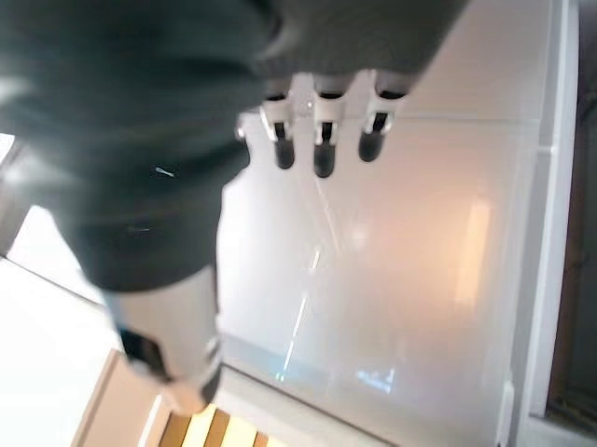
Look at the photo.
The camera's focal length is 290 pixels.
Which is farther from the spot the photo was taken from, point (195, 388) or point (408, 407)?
Point (408, 407)

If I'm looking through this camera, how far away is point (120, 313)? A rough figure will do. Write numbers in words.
Seven centimetres

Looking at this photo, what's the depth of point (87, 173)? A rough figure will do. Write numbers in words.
Five centimetres

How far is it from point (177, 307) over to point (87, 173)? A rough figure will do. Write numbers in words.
Four centimetres

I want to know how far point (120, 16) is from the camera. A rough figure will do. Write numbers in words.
Four centimetres

